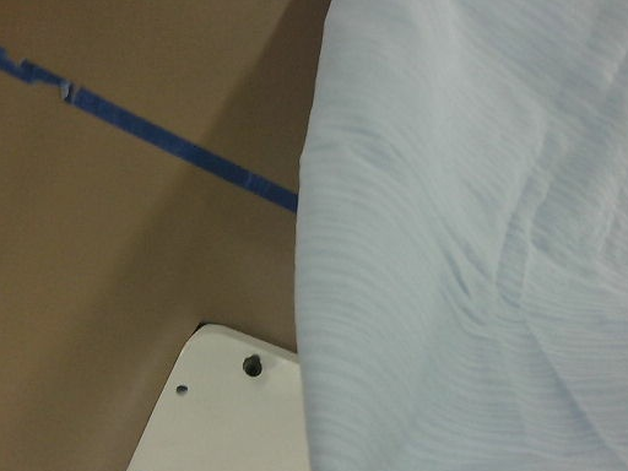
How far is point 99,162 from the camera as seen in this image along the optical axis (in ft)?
0.970

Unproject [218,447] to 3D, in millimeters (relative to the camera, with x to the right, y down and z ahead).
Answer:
(-58, 128, 343)

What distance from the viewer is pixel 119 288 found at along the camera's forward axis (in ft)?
1.031

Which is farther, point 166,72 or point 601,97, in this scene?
point 601,97

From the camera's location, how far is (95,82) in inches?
11.25

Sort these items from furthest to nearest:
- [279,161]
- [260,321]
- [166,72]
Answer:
[260,321]
[279,161]
[166,72]

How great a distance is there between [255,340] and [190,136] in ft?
0.398

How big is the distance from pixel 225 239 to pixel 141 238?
0.045m

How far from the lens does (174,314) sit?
0.323 metres

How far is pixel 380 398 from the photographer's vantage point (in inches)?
8.67

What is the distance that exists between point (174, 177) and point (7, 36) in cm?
10.5

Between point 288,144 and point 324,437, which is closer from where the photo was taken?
point 324,437

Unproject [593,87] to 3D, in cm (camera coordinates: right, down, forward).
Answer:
(15.7, -8.3, 32.7)

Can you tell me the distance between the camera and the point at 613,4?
0.319 meters

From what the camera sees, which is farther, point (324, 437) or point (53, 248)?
point (53, 248)

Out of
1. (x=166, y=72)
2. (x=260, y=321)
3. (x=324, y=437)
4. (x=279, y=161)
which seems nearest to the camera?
(x=324, y=437)

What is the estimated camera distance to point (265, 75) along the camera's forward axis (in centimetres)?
29.9

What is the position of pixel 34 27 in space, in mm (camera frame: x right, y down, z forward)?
(-137, -102, 275)

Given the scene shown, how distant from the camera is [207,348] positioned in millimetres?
325

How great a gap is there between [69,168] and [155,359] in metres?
0.118

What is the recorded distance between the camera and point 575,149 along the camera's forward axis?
1.098 feet

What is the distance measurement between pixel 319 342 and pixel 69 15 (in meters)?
0.206
